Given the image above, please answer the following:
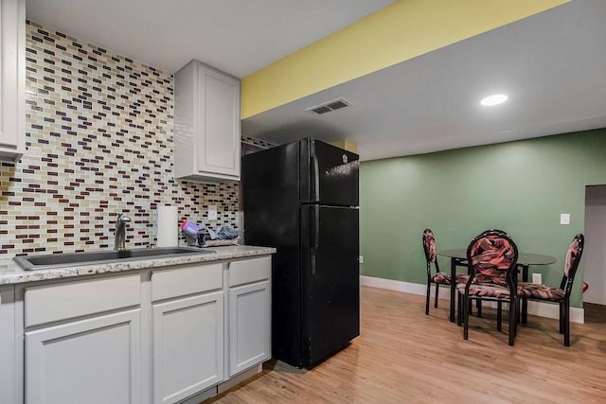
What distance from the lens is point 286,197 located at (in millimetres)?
2281

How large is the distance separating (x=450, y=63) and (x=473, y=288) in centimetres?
211

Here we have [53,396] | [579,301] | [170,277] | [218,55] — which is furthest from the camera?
[579,301]

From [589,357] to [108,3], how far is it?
4.12 m

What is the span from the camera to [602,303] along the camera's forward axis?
3.76 meters

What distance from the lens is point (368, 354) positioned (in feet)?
8.06

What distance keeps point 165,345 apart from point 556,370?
8.81 ft

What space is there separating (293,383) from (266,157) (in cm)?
166

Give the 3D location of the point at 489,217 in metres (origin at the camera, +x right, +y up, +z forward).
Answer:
(2.31, -0.19, 3.73)

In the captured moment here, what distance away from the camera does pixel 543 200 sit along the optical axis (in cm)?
340

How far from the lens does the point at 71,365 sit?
1267mm

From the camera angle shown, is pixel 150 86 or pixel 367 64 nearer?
pixel 367 64

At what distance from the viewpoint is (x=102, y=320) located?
4.43 feet

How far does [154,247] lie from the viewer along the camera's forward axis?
84.5 inches

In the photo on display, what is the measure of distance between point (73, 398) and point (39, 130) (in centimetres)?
142

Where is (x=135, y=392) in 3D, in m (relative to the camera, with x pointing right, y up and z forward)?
(-0.81, -0.92, 1.45)

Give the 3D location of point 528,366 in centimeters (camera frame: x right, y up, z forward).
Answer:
(169, -123, 225)

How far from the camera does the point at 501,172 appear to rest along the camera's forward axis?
3660 millimetres

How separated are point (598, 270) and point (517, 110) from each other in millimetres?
2814

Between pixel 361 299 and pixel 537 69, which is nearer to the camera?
pixel 537 69

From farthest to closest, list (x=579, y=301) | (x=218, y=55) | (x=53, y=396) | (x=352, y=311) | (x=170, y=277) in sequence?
(x=579, y=301) → (x=352, y=311) → (x=218, y=55) → (x=170, y=277) → (x=53, y=396)

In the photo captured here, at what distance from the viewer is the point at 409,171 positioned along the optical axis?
4.42 meters

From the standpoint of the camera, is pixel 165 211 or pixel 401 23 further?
pixel 165 211
